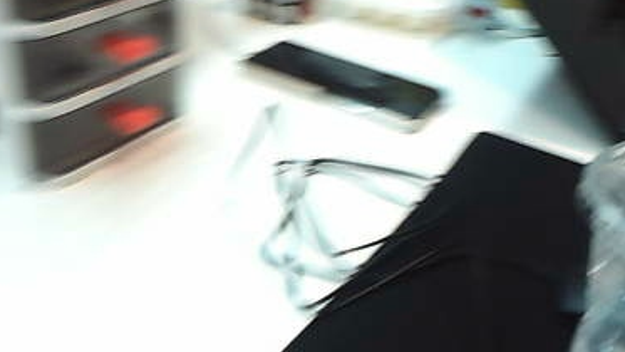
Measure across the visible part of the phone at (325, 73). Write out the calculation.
Actual size ≈ 16.4 cm
Endpoints: (258, 51), (438, 110)
Apparent size = √((438 − 258)² + (110 − 51)²) = 189 px
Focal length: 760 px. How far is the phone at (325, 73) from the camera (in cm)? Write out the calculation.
Depth = focal length × actual size / apparent size = 760 × 16.4 / 189 = 65.9 cm
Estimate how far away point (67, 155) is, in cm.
45.9
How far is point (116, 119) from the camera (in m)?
0.482
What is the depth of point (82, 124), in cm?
46.0
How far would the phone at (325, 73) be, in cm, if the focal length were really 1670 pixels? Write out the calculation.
Depth = focal length × actual size / apparent size = 1670 × 16.4 / 189 = 144.9 cm
